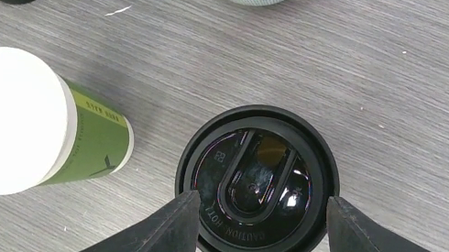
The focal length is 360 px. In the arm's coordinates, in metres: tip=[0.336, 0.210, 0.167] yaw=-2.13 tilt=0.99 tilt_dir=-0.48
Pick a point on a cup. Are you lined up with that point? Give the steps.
Cup: pixel (43, 132)
Going straight down, the gripper lands at: (270, 204)
Offset right in the picture ≈ -0.134 m
Offset up in the picture ≈ 0.040 m
Picture right, in the arm's axes = (cos(yaw), sin(yaw)) = (cos(-2.13), sin(-2.13)) = (-0.531, -0.848)
Picture up, in the arm's axes = (-sin(yaw), cos(yaw)) = (0.848, -0.531)
Move = offset right × picture right + offset up × picture up = -0.134 × (-0.531, -0.848) + 0.040 × (0.848, -0.531) = (0.105, 0.092) m
New position = tip + move = (0.336, 0.210) + (0.105, 0.092) = (0.441, 0.302) m
Length of the move = √(0.105² + 0.092²) = 0.140 m
Lined up (within 0.02 m)? 0.140 ≥ 0.02, so no
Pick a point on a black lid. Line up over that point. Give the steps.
Black lid: pixel (261, 169)
Going straight down, the gripper lands at: (270, 204)
Offset right in the picture ≈ -0.005 m
Offset up in the picture ≈ 0.018 m
Picture right, in the arm's axes = (cos(yaw), sin(yaw)) = (cos(-2.13), sin(-2.13)) = (-0.531, -0.848)
Picture up, in the arm's axes = (-sin(yaw), cos(yaw)) = (0.848, -0.531)
Move = offset right × picture right + offset up × picture up = -0.005 × (-0.531, -0.848) + 0.018 × (0.848, -0.531) = (0.018, -0.005) m
New position = tip + move = (0.336, 0.210) + (0.018, -0.005) = (0.354, 0.205) m
Length of the move = √(0.018² + (-0.005)²) = 0.019 m
Lined up to begin with (within 0.02 m)? 0.019 < 0.02, so yes
